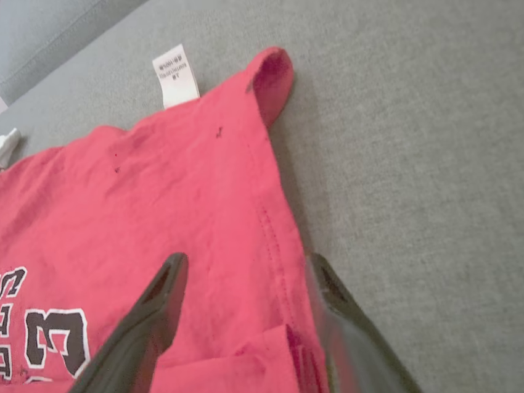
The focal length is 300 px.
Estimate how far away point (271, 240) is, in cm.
14.2
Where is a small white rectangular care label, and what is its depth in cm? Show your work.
Location: (171, 65)
Edges: (166, 52), (182, 102)
Size in pixels = √((182 - 166)² + (102 - 52)²) = 52 px
True size ≈ 3.2 cm
Depth = focal length · true size / size in pixels = 300 · 3.2 / 52 = 18.5 cm
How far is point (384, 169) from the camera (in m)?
0.142
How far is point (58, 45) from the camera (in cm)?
44.0
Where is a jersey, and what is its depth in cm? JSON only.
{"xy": [58, 228], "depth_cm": 22.5}
